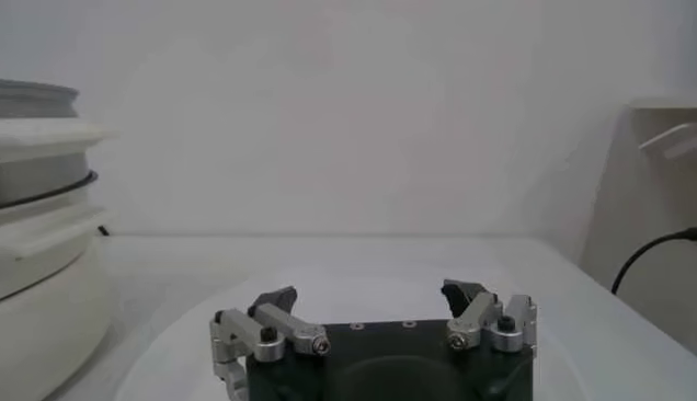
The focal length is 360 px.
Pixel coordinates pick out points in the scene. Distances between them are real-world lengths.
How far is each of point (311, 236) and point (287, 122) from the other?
191mm

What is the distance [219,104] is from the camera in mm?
556

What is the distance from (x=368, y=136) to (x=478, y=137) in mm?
167

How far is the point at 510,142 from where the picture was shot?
54.8 cm

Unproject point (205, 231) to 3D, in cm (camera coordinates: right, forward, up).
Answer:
(-24.6, 62.1, -5.4)

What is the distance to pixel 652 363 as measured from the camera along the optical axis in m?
0.294

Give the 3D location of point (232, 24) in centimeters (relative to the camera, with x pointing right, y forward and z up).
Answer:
(-16.6, 52.3, 25.3)

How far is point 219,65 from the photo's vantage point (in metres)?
0.540

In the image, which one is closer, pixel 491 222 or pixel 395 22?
pixel 395 22

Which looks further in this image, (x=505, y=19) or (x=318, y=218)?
(x=318, y=218)

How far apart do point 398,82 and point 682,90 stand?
40.6 cm

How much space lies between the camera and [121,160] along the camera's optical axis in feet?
1.932

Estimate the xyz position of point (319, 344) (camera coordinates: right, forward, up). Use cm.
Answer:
(-1.1, 13.7, -5.5)

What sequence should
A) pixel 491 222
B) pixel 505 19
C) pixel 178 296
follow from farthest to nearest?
pixel 491 222
pixel 505 19
pixel 178 296

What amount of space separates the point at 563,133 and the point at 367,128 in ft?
0.969

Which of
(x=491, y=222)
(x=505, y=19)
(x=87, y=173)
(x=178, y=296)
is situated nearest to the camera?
(x=87, y=173)

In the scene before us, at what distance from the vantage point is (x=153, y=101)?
1.837 feet

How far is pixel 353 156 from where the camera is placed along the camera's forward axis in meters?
0.568

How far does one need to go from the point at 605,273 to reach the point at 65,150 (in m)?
0.725

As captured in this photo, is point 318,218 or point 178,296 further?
point 318,218

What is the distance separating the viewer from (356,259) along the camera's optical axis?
0.511 metres

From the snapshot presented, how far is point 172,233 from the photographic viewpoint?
625mm

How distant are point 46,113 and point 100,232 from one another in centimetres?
45.2
